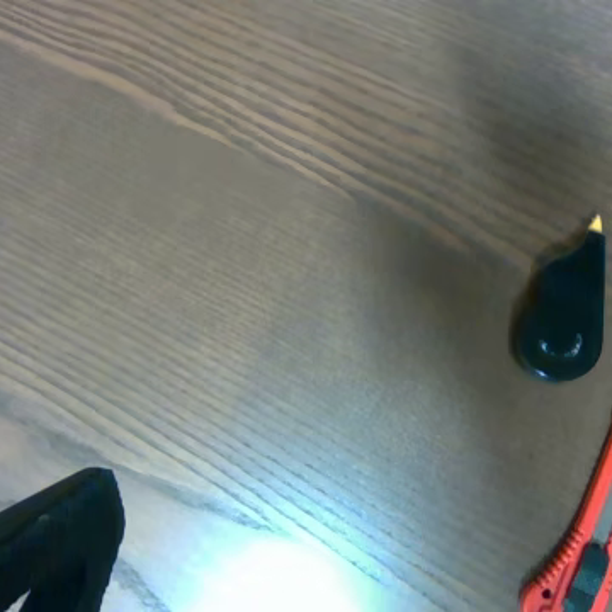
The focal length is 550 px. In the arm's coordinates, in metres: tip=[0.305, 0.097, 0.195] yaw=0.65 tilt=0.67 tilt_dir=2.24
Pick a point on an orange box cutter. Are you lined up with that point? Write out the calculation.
Orange box cutter: at (573, 585)
Spot straight below the gripper: (372, 452)
Offset right in the picture ~ 0.101 m
Offset up in the picture ~ -0.063 m
Picture right, in the arm's axes = (cos(yaw), sin(yaw)) = (cos(0.65), sin(0.65)) = (0.796, 0.605)
Picture up, in the arm's axes = (-sin(yaw), cos(yaw)) = (-0.605, 0.796)
Move = offset right * picture right + offset up * picture up = 0.101 * (0.796, 0.605) + (-0.063) * (-0.605, 0.796) = (0.119, 0.011) m
Target = tip + move = (0.305, 0.097) + (0.119, 0.011) = (0.424, 0.108) m
Distance to move = sqrt(0.119**2 + 0.011**2) = 0.120 m
Lined up (within 0.02 m)? 0.120 >= 0.02, so no
